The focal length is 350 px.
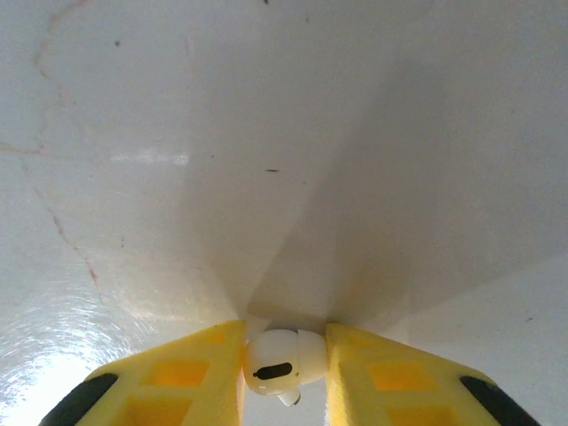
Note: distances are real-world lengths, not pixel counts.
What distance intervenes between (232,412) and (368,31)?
0.234 ft

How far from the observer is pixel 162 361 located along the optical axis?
0.227 ft

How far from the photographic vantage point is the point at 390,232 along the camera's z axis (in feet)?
0.224

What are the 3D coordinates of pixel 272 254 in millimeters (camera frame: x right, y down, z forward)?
(-2, 9, 75)

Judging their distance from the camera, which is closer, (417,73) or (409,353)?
(417,73)

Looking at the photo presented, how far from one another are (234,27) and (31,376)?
144mm

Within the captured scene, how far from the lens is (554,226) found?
0.064 m

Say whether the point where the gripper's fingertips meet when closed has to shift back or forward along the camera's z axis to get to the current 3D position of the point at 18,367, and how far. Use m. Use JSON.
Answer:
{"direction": "forward", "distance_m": 0.029}

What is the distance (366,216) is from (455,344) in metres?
0.050

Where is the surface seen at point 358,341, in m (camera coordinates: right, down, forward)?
(0.017, 0.029, 0.078)

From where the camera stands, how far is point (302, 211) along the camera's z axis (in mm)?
67

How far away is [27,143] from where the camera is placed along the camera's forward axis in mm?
63

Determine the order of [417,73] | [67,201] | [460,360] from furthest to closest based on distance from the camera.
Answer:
[460,360] > [67,201] > [417,73]

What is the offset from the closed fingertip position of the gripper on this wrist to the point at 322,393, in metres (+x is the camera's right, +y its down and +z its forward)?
(0.012, 0.026, 0.020)

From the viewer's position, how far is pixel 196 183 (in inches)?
2.57

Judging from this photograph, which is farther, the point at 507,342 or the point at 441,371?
the point at 507,342

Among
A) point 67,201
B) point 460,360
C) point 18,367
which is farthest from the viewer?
point 18,367

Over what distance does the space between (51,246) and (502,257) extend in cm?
9.9

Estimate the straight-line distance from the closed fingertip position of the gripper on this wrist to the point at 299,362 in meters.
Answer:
0.011

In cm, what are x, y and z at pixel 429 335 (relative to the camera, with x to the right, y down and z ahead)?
(3.8, 3.2, 8.8)

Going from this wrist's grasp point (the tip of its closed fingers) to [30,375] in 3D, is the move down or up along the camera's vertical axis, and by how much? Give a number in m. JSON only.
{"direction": "down", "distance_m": 0.026}

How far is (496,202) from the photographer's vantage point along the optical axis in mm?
62

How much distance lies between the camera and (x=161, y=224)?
73mm

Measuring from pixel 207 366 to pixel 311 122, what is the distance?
5.0 cm

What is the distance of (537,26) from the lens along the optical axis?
1.76 inches

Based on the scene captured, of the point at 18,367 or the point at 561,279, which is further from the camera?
the point at 18,367
